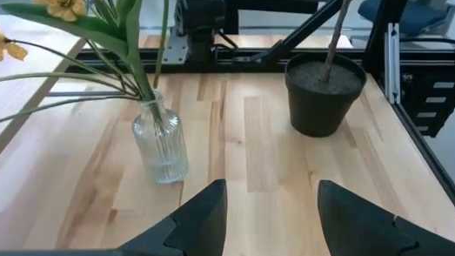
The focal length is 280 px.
<question>Along the approach direction, how far must the gripper still advance to reach the pot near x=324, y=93?</question>
<answer>29.7 cm</answer>
<question>Along the approach direction, how far must the gripper still advance to reach the ribbed vase?</question>
<answer>22.5 cm</answer>
<question>State the lateral offset of the ribbed vase with respect to the gripper tips.</question>
<answer>Left: 11.7 cm</answer>
<question>If I wanted my jaws lined up with the pot, how far would I slide sideways?</question>
<answer>Right: 9.5 cm</answer>
